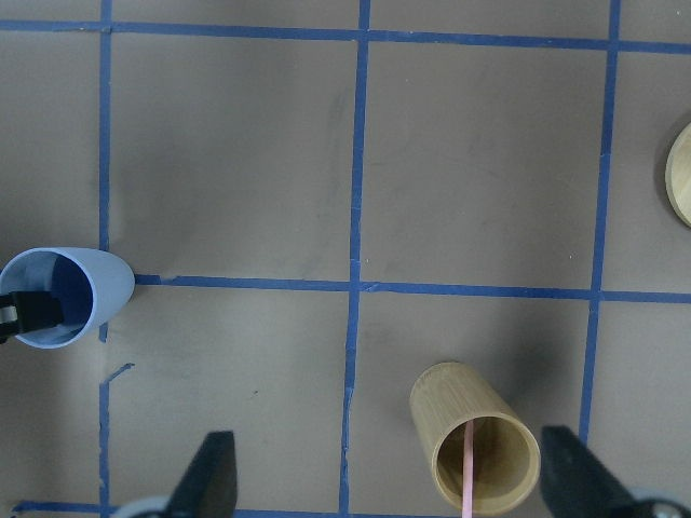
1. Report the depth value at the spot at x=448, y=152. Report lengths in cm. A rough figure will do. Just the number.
48
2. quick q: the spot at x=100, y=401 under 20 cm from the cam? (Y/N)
N
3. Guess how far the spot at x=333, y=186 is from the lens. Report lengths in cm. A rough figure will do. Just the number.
48
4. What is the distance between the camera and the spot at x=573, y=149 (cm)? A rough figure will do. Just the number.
48
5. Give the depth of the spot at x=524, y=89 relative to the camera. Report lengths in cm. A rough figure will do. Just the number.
48
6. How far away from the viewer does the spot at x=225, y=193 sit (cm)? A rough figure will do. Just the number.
48
